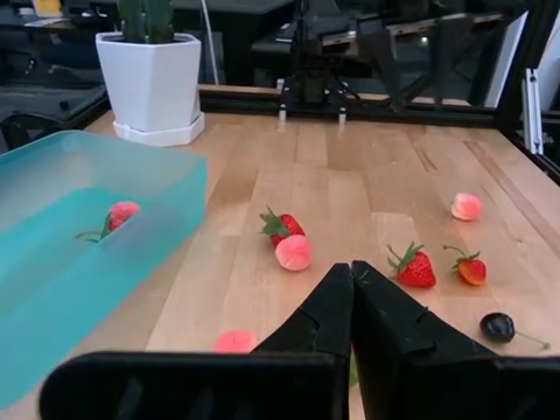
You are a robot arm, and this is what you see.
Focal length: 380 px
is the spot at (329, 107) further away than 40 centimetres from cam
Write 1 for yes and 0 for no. 1
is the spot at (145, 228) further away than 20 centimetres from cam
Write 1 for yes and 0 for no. 1
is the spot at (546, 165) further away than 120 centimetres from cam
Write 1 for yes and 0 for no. 0
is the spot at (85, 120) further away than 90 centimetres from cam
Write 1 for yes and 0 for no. 0
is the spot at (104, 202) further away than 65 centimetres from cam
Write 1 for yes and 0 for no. 0
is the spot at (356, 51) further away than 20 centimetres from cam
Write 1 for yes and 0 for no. 1
